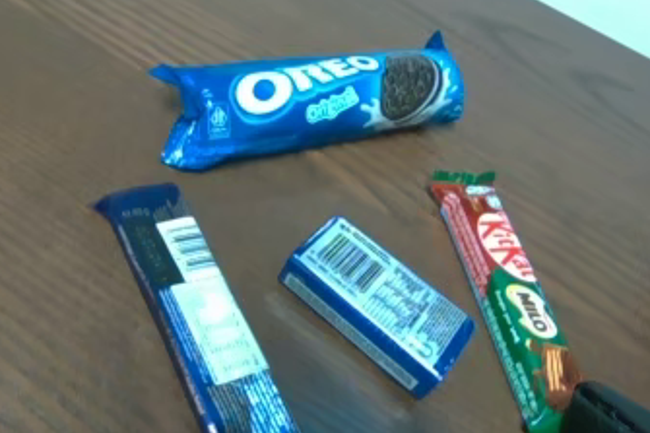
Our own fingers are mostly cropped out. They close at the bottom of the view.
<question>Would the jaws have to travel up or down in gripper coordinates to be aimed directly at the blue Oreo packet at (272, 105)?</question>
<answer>down</answer>
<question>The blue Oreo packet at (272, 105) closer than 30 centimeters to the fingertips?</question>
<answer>yes</answer>
